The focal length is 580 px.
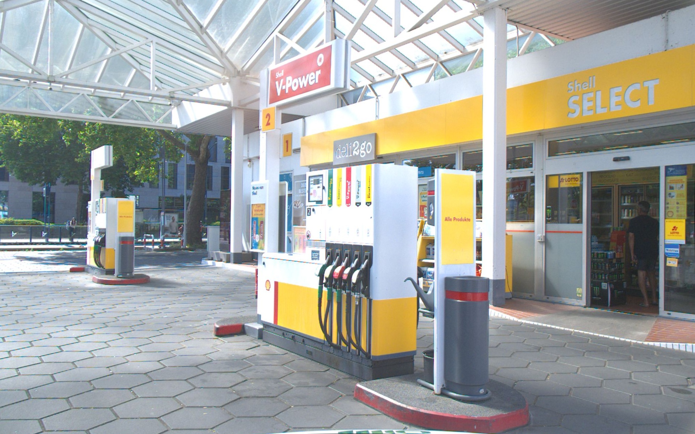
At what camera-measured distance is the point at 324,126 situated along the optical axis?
52.2 feet

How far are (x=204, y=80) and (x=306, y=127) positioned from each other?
5871 millimetres

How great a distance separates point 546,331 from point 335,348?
3.74 metres

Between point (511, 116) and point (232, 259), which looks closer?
point (511, 116)

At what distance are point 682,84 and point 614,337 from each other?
11.3 ft

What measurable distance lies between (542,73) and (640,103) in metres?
1.98

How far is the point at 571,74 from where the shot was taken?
9.60 m

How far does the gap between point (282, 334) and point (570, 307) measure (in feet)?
17.1

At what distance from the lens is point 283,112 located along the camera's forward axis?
7537 millimetres

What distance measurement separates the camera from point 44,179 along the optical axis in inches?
2495

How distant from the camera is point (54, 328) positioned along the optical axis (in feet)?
26.5

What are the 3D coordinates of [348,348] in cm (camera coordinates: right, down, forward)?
(-5, 130, 591)

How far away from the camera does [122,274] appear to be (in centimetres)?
1349

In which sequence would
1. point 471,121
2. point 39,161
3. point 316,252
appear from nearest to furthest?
point 316,252
point 471,121
point 39,161

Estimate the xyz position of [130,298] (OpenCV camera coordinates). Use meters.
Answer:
(-4.19, 1.53, 11.01)

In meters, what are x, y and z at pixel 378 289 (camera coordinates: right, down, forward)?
(0.23, 0.66, 5.32)

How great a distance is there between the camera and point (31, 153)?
63.3m

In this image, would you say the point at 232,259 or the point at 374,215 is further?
the point at 232,259

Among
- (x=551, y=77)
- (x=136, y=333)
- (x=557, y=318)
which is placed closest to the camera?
(x=136, y=333)

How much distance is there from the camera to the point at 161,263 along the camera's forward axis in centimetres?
2118

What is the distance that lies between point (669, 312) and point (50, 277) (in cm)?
1428

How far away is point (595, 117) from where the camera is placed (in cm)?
912
